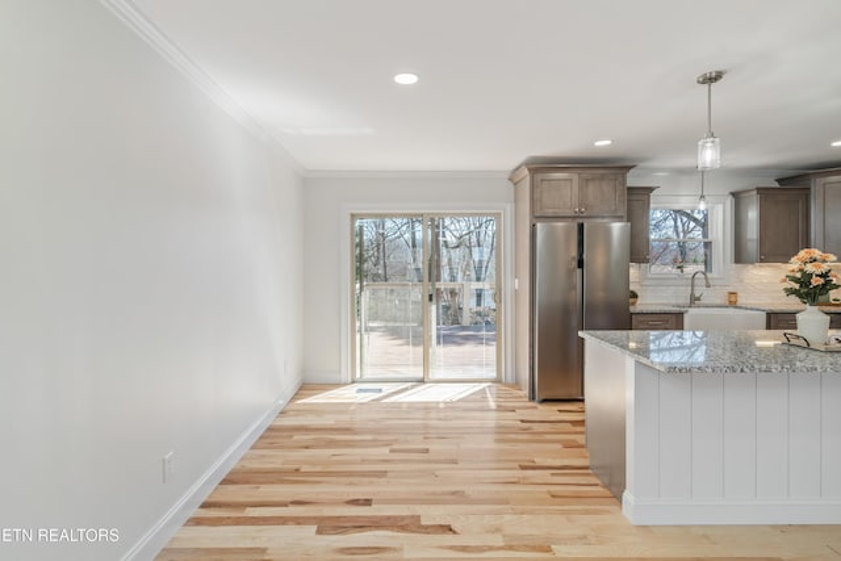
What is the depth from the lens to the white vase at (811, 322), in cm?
248.2
